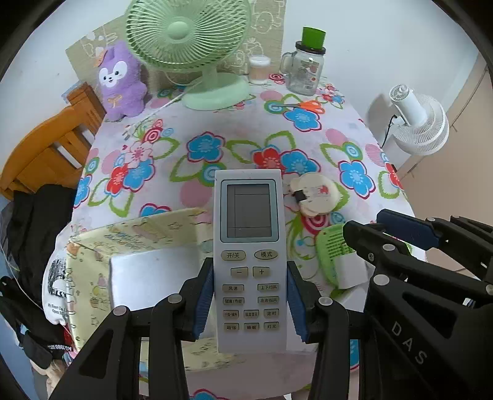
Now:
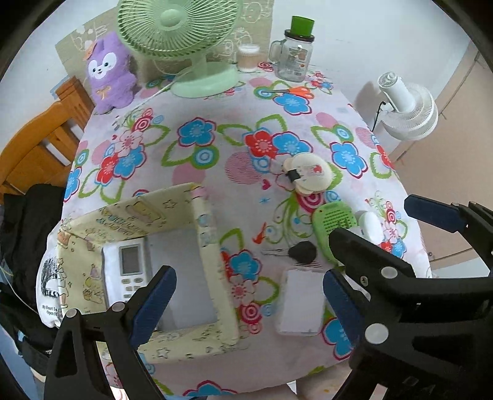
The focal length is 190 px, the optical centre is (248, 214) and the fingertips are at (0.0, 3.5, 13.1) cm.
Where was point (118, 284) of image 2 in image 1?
[124, 293]
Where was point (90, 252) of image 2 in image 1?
[98, 262]
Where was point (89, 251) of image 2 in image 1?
[97, 261]
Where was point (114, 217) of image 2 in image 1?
[121, 234]
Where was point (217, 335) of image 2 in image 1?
[214, 351]
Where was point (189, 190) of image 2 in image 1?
[194, 215]
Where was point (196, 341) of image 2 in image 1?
[195, 355]
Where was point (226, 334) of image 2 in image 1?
[222, 351]
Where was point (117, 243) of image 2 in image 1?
[125, 255]
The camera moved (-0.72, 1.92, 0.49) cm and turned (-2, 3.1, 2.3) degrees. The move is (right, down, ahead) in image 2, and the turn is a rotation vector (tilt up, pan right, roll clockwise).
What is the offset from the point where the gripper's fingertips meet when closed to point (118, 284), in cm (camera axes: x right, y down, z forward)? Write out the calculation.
Match in image 1: (124, 293)
Lens distortion: too large to triangulate
Depth by eye ≈ 21.0 cm
Right of the camera ≈ -18.5 cm
Down from the camera ≈ 9.9 cm
From the fingertips = (right, down, depth) - fingertips = (-18.5, 9.9, 21.0) - (0.0, 3.5, 13.1) = (-18.5, 6.4, 7.9) cm
Is that point where the fingertips would close? no
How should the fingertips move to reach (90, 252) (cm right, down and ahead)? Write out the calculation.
Match in image 1: (98, 262)
Lens distortion: too large to triangulate
Depth by eye ≈ 19.0 cm
Right of the camera ≈ -21.7 cm
Down from the camera ≈ 5.1 cm
From the fingertips = (right, down, depth) - fingertips = (-21.7, 5.1, 19.0) - (0.0, 3.5, 13.1) = (-21.7, 1.6, 5.9) cm
Is that point where the fingertips would close? no
